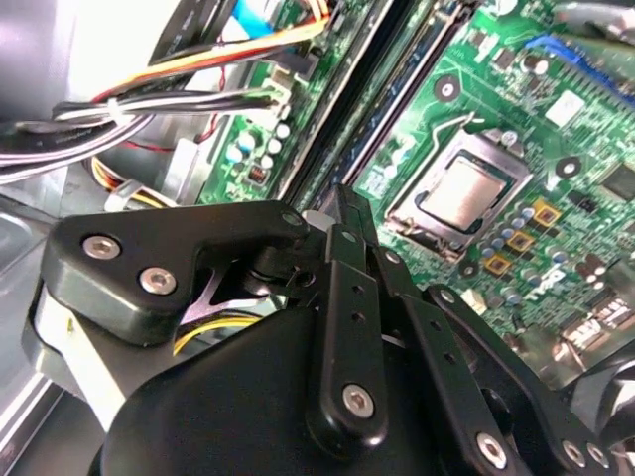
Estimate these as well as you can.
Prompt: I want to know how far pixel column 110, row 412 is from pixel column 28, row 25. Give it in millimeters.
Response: 211

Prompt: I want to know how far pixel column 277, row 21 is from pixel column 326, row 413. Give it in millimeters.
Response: 164

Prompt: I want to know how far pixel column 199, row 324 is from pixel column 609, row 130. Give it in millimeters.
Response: 223

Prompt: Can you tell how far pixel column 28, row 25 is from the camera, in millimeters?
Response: 191

